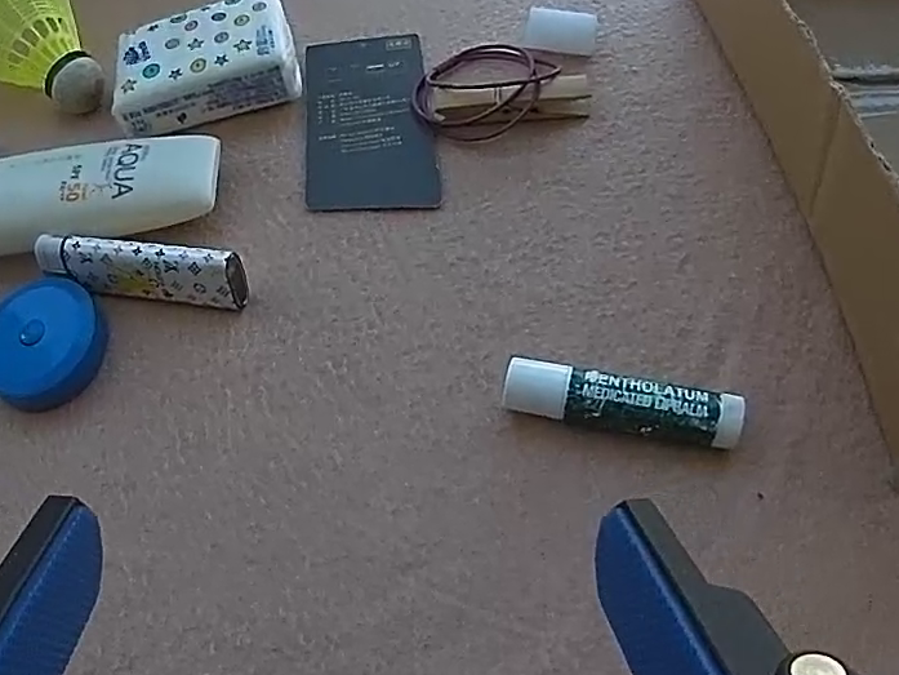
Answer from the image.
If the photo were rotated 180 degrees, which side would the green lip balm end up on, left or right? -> left
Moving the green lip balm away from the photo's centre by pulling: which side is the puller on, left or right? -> right
